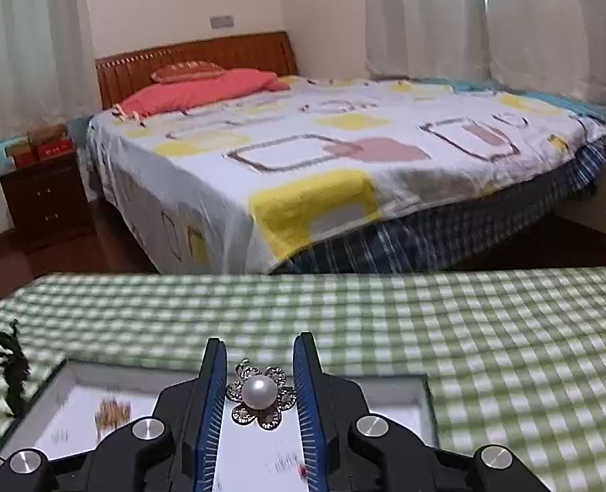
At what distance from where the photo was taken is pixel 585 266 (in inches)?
51.78

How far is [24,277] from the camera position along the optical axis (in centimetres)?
164.4

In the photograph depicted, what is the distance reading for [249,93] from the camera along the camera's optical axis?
2138 mm

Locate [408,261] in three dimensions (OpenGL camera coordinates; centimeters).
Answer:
(18.6, -2.6, -70.5)

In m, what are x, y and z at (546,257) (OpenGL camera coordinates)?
(0.919, -0.041, -1.348)

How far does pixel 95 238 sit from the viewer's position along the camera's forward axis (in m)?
1.977

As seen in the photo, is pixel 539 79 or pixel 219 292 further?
pixel 539 79

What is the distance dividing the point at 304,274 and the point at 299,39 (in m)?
2.530

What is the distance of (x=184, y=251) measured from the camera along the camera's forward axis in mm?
855

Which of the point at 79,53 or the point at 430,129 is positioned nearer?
the point at 430,129

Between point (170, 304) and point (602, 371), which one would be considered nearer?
point (602, 371)

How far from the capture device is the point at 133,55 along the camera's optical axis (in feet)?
7.091

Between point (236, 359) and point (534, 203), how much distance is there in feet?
3.161

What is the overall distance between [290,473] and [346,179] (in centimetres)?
46.4

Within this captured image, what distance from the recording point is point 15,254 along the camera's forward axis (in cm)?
189.5

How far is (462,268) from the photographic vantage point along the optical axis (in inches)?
34.12

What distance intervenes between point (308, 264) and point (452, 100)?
3.661 feet
